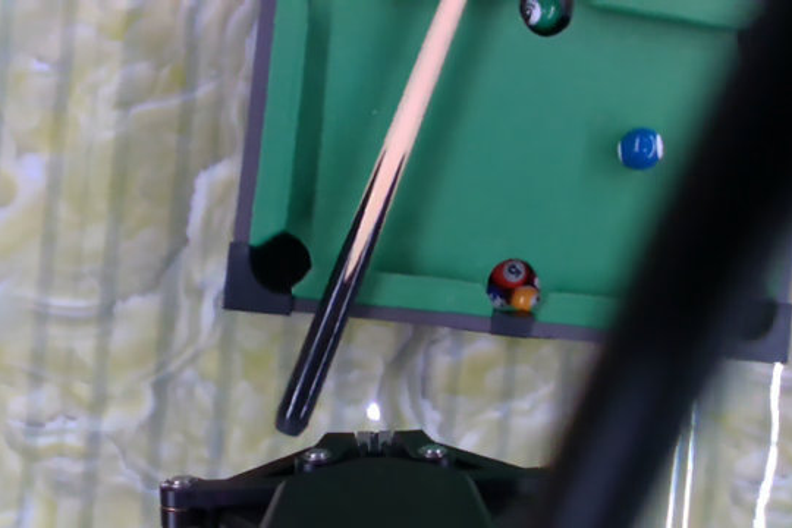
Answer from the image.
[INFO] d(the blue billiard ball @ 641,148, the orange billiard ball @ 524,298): 4.6 inches
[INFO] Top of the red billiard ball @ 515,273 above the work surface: 1.4 inches
